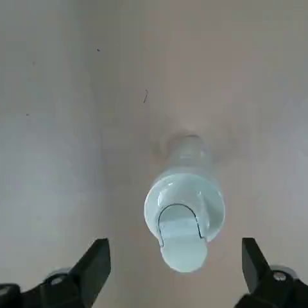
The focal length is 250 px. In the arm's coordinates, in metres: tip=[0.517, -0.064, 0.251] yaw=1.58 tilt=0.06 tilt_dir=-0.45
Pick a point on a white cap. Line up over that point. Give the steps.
White cap: pixel (183, 221)
Going straight down, the gripper lands at: (177, 242)
Offset right in the image ≈ 0.004 m
Offset up in the image ≈ 0.016 m
Image right, in the arm's axes = (cos(yaw), sin(yaw)) = (cos(1.58), sin(1.58)) = (-0.009, 1.000)
Image up, in the arm's axes = (-sin(yaw), cos(yaw)) = (-1.000, -0.009)
Move = offset right · image right + offset up · image up = 0.004 · (-0.009, 1.000) + 0.016 · (-1.000, -0.009) = (-0.016, 0.004) m
Target = tip + move = (0.517, -0.064) + (-0.016, 0.004) = (0.501, -0.060) m
Distance to move = √((-0.016)² + 0.004²) = 0.016 m
Lined up before moving (within 0.02 m)? 0.016 < 0.02, so yes
